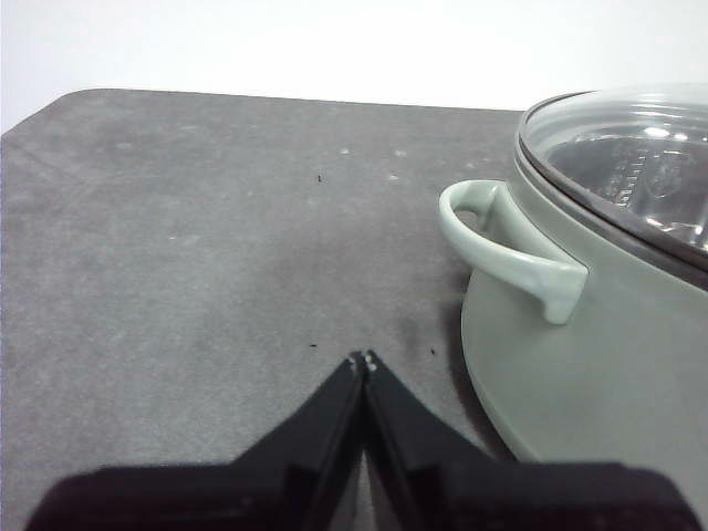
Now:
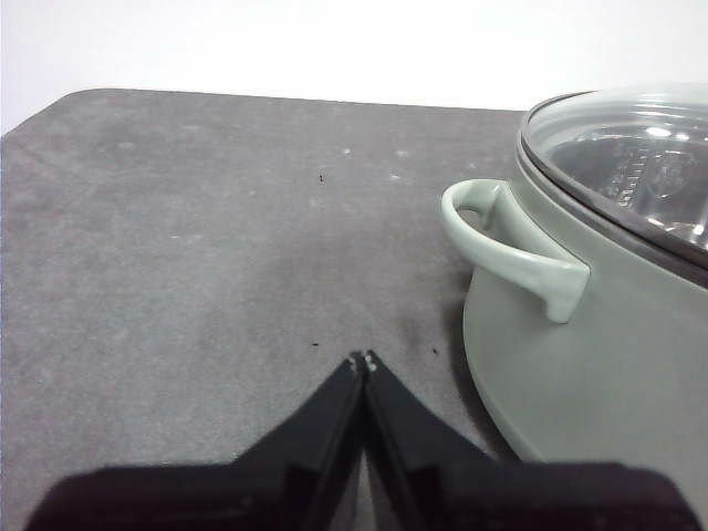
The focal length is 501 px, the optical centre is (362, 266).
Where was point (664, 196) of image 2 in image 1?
[662, 196]
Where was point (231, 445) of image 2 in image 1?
[228, 447]
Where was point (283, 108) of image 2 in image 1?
[282, 109]
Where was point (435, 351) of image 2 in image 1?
[433, 352]
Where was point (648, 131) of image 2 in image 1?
[647, 131]
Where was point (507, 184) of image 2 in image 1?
[505, 184]
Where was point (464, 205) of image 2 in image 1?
[461, 205]
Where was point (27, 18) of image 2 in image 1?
[24, 18]
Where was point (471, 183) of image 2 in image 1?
[470, 183]
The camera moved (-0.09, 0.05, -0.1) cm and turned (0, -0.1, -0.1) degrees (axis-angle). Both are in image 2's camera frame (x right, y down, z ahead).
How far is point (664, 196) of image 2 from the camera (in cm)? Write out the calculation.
Same point in image 1: (662, 196)
Lens distortion: small
Without the rotation = (662, 196) rotated by (0, 0.1, 0.1) degrees = (663, 196)
Parallax in x = 663 - 664 = -1 px, too small to triangulate
Depth by eye ≈ 30.7 cm
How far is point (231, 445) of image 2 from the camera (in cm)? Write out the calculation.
Same point in image 1: (228, 447)
Lens distortion: small
Without the rotation = (228, 447) rotated by (0, 0.1, 0.1) degrees = (229, 447)
Parallax in x = 229 - 231 = -2 px, too small to triangulate
Depth by eye ≈ 24.3 cm
